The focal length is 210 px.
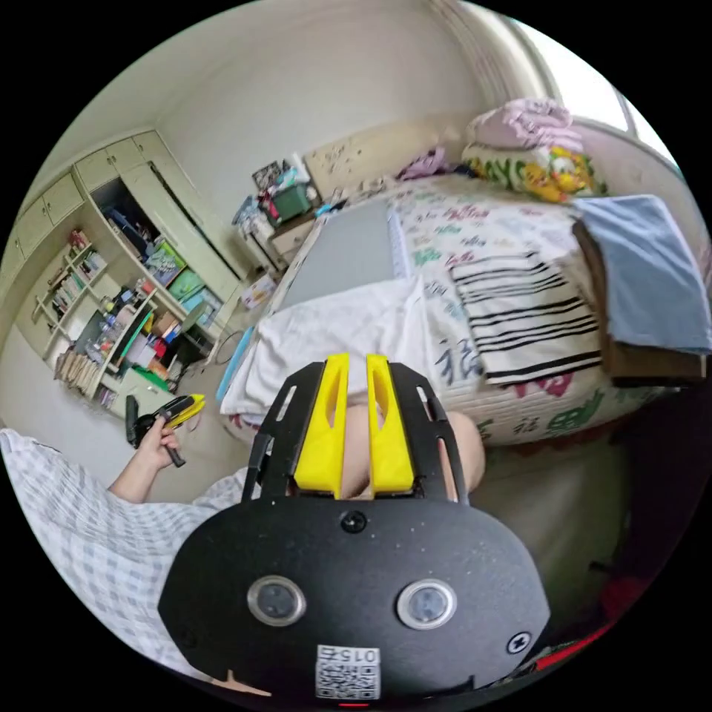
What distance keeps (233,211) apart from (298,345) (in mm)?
2682

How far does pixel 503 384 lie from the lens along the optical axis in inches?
12.44

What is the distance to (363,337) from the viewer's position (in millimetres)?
453

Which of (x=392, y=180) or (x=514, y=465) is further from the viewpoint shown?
(x=392, y=180)

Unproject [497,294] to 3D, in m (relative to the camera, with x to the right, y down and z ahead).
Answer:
(0.332, -0.156, 0.417)

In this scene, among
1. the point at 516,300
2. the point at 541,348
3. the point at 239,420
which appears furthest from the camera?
the point at 239,420

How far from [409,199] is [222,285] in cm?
222.8

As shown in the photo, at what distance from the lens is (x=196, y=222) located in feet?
5.50

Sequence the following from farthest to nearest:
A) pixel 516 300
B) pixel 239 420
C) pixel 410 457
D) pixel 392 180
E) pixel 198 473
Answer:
pixel 392 180, pixel 198 473, pixel 239 420, pixel 516 300, pixel 410 457

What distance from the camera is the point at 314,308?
1.926ft

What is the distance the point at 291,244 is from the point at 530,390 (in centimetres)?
212.0

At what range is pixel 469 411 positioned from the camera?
0.35 metres

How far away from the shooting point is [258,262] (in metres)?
2.51

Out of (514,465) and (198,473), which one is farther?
(198,473)

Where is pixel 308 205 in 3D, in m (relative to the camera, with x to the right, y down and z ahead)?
(-0.484, -1.556, 1.726)

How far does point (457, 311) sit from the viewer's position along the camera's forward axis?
17.42 inches

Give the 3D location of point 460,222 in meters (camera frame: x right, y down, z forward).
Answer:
(0.419, -0.557, 0.678)

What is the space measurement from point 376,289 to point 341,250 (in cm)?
46.2

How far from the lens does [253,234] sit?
5.776 feet

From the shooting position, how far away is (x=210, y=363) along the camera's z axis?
1.82 m

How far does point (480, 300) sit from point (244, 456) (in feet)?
4.37

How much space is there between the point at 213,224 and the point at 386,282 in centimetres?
273.5

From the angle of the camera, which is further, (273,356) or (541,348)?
(273,356)
